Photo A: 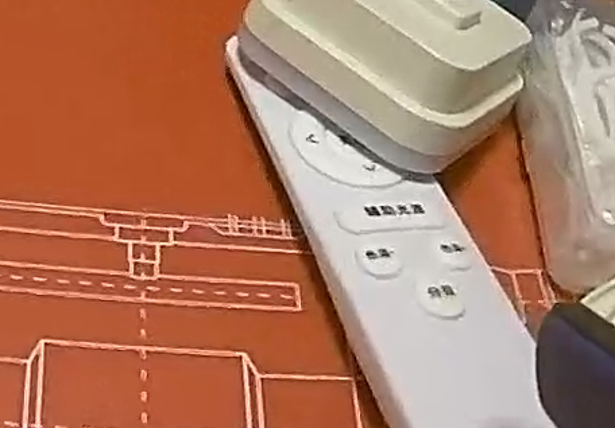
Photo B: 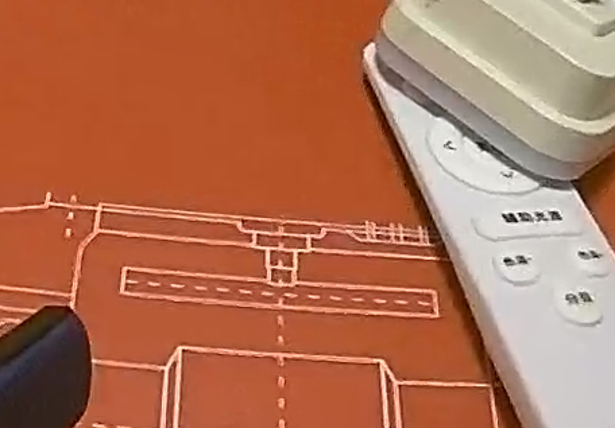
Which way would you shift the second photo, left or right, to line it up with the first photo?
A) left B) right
A)
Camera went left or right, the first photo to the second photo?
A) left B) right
A)
